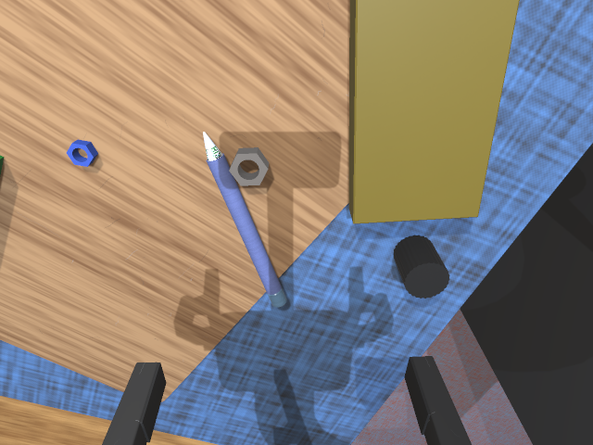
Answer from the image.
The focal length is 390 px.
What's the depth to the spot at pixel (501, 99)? 21.5 centimeters
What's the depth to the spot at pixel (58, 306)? 28.4 centimeters
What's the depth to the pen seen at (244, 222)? 23.8 centimeters
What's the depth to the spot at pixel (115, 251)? 26.0 centimeters
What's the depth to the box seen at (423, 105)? 19.2 centimeters
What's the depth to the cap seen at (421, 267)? 23.2 centimeters
